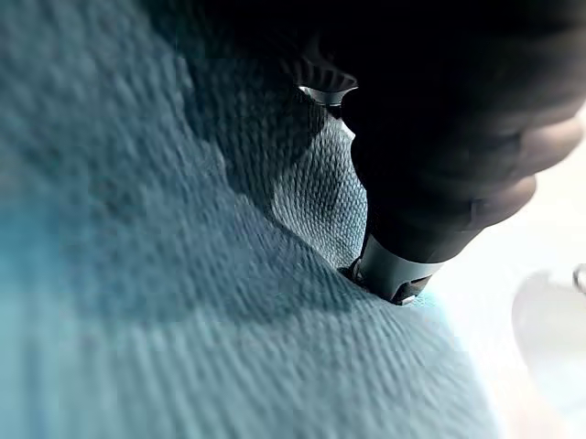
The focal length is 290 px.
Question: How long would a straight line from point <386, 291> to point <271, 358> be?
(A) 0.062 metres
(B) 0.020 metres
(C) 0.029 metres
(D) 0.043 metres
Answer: D

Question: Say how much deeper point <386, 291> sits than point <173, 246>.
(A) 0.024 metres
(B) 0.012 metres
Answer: A

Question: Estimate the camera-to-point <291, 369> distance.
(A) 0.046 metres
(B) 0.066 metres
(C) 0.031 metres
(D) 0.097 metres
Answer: B

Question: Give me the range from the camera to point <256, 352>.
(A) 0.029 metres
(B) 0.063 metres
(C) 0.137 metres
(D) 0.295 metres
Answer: B

